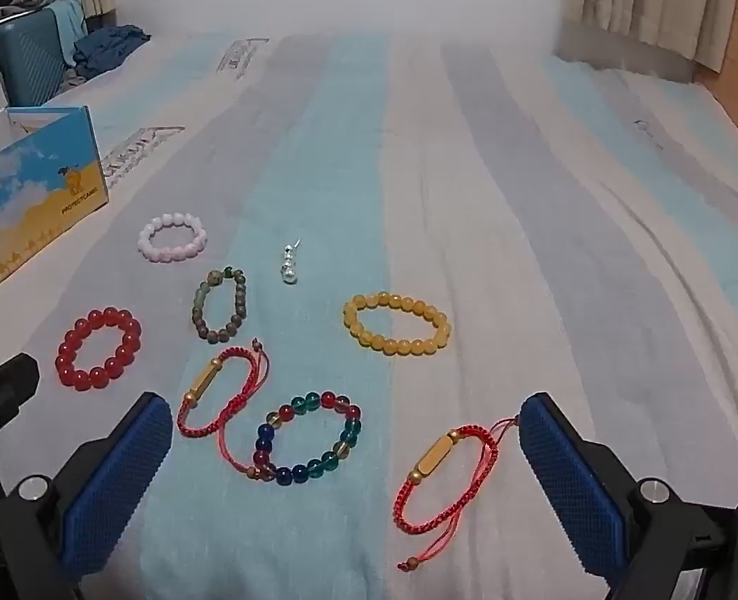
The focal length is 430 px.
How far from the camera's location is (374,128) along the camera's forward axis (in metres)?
0.630

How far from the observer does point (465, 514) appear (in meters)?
0.215

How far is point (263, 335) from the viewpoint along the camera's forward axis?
0.995 feet

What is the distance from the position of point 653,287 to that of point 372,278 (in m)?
0.287

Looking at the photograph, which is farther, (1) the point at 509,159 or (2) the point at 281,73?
(2) the point at 281,73

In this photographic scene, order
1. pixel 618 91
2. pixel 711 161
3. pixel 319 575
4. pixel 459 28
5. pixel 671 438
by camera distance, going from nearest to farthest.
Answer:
pixel 319 575
pixel 671 438
pixel 711 161
pixel 618 91
pixel 459 28

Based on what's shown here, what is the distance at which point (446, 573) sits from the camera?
191mm

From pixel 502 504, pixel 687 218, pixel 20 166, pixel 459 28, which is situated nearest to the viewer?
pixel 502 504

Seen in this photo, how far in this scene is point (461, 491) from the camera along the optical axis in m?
0.225

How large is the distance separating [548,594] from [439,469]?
0.101 m

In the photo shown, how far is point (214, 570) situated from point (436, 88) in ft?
2.954

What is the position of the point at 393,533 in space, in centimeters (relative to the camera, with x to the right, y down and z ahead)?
(1.4, 12.5, 20.7)

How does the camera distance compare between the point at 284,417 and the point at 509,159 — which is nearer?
the point at 284,417

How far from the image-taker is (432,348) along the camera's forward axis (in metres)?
0.300

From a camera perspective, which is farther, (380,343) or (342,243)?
(342,243)

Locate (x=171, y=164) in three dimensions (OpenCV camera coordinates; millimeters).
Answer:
(-260, -177, 506)

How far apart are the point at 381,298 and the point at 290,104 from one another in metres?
0.533

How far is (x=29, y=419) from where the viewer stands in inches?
8.63

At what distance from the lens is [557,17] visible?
1024mm

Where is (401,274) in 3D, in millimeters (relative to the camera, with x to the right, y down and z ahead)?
(27, -21, 357)

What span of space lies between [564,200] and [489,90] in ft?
1.598

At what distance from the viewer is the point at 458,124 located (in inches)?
26.84

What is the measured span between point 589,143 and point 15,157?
0.854m
